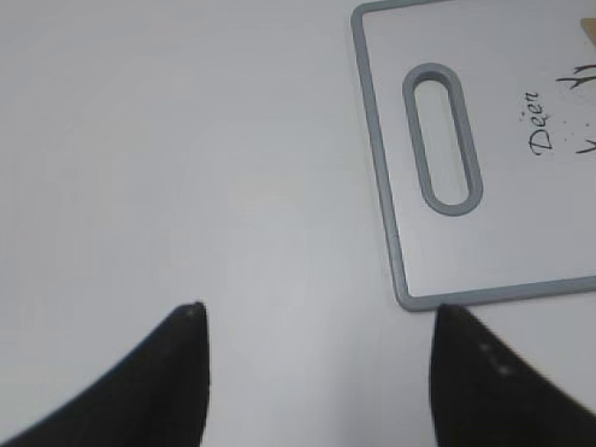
- depth at the surface at (x=590, y=130): 15.2 in
- the surface at (x=145, y=293) vs the surface at (x=460, y=331) depth delta: 11.6 in
- sensor-to-surface at (x=415, y=111) distance: 15.8 in
